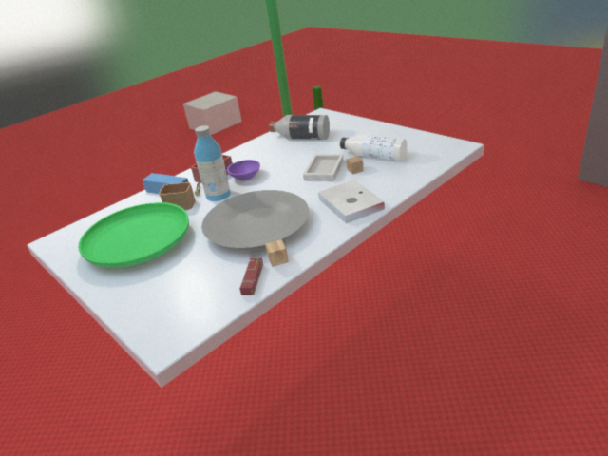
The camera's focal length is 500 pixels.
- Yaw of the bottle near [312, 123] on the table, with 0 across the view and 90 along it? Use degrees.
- Approx. 18 degrees.
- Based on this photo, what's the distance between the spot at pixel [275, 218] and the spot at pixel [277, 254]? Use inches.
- Approx. 6 inches.
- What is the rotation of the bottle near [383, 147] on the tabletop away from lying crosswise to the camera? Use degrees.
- Approx. 30 degrees.
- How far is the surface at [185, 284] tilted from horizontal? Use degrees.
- Approx. 0 degrees.
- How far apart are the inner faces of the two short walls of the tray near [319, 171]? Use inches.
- Approx. 4 inches.
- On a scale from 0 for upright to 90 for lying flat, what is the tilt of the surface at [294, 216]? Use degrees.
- Approx. 68 degrees.
